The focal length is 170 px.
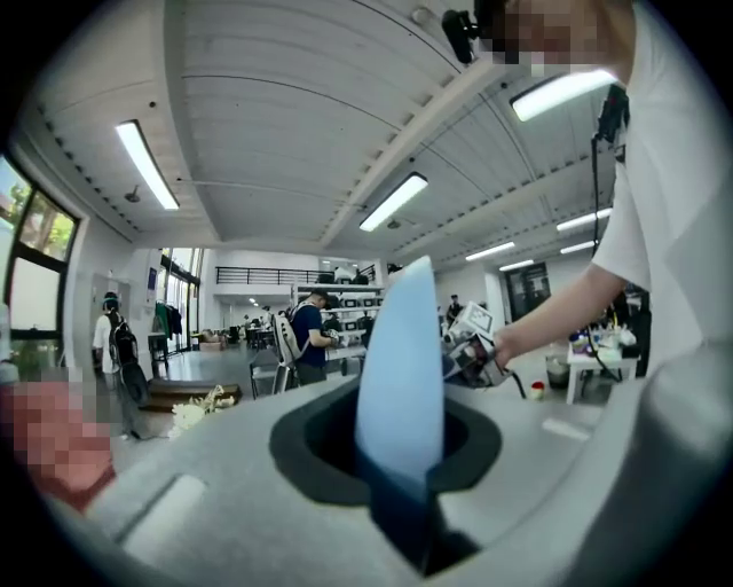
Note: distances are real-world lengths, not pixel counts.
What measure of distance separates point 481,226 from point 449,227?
0.804 meters

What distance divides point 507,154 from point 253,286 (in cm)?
811.5

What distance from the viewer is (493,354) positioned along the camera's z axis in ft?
0.895

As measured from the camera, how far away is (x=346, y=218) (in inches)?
99.28

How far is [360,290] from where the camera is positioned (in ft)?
11.503

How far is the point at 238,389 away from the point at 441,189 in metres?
4.422

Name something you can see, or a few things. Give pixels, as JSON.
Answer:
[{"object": "plate", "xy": [400, 367]}]

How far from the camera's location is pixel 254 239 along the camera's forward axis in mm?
2801

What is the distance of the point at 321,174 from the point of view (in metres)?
1.804

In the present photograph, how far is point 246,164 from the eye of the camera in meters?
1.374

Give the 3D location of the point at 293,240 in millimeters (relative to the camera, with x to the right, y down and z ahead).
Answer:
(-1643, -1034, 3231)

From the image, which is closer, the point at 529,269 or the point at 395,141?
the point at 395,141

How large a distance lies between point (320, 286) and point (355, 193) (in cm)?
161.1

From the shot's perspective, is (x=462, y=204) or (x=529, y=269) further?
(x=529, y=269)

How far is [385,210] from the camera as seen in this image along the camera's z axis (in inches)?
82.46

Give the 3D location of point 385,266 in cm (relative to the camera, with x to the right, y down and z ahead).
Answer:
(25.5, -62.5, 431.2)

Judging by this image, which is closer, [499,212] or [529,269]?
[499,212]

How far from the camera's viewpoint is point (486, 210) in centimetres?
266.6
